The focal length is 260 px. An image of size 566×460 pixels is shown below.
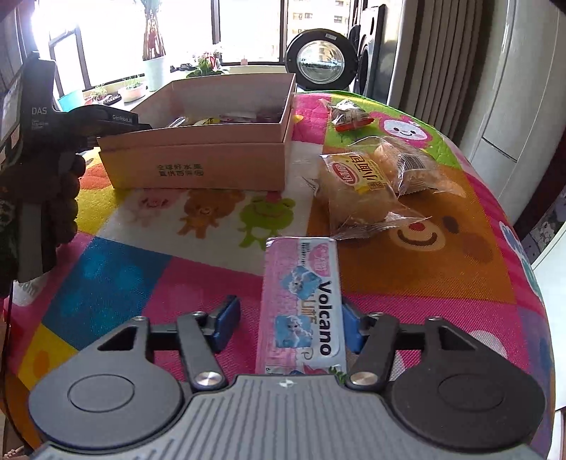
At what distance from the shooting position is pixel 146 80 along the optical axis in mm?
2044

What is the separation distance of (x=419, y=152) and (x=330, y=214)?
11.8 centimetres

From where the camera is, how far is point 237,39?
2121 millimetres

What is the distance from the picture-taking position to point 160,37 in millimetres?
1840

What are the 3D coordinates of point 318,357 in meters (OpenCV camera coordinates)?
(0.014, 0.051, 0.103)

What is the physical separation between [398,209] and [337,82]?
5.724 feet

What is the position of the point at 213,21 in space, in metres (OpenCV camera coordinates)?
(-0.731, -2.170, 1.918)

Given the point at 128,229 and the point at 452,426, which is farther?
the point at 128,229

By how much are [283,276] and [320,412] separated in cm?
8.4

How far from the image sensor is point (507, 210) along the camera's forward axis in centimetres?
66.0

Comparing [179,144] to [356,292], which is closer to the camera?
[356,292]

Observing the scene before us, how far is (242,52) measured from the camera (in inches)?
88.04

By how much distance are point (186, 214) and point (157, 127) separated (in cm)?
18.1

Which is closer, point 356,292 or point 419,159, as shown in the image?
point 356,292

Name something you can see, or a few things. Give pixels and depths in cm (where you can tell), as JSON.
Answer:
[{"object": "fridge", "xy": [512, 124]}, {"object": "small red-edged packet", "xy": [348, 113], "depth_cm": 34.0}, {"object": "colourful cartoon mat", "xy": [198, 212], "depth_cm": 22.6}, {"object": "box", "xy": [198, 155], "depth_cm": 21.9}]

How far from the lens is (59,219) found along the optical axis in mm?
164

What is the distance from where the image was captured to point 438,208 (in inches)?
9.14

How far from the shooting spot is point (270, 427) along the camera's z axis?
4.1cm
